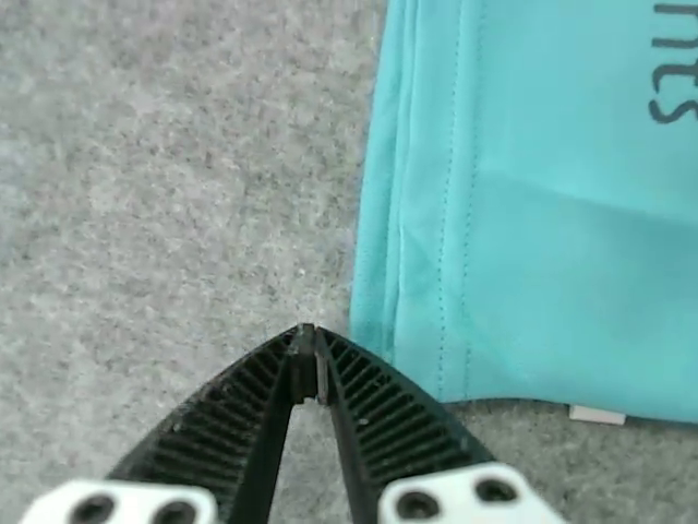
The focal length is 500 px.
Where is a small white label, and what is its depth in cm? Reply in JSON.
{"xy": [594, 414], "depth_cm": 13.2}
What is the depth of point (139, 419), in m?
0.14
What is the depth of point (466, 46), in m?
0.13
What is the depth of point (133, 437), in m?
0.14
